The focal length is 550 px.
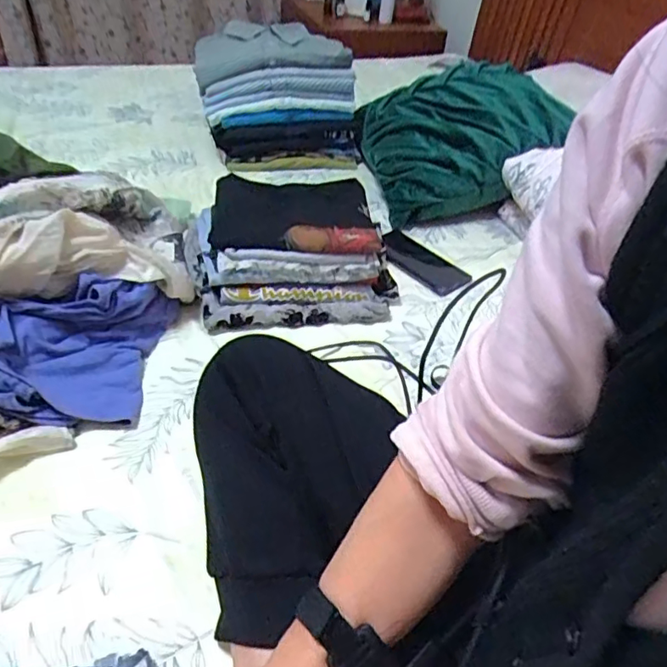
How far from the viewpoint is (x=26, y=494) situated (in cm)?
53.6

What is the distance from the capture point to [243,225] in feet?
2.81

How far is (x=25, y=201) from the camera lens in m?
0.64

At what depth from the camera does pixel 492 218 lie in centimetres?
105.0

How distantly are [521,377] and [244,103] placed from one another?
1008 mm

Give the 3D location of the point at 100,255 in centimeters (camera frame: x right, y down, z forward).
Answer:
(-27.8, -9.4, 66.0)

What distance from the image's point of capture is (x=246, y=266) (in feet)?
2.43

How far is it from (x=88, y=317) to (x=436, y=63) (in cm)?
187.2

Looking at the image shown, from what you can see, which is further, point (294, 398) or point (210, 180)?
point (210, 180)

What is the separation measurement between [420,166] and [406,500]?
0.77m

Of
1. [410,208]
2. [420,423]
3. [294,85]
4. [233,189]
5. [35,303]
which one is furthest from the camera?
[294,85]

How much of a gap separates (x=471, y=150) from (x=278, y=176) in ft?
1.33

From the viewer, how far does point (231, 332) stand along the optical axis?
0.74 m

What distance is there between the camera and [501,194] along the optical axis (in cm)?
104.1

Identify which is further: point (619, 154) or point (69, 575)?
point (69, 575)

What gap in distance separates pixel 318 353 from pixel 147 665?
395 mm

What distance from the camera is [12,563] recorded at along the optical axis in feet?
1.58

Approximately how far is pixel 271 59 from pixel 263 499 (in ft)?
3.22

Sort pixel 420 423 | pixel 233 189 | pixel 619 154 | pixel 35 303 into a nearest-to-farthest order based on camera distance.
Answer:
pixel 619 154 → pixel 420 423 → pixel 35 303 → pixel 233 189

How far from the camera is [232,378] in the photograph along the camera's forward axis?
473 mm

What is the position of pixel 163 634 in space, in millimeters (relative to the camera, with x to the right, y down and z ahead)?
(-139, 246, 447)

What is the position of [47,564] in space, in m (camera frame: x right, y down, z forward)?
(-0.253, 0.205, 0.486)

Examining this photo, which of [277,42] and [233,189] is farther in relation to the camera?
[277,42]
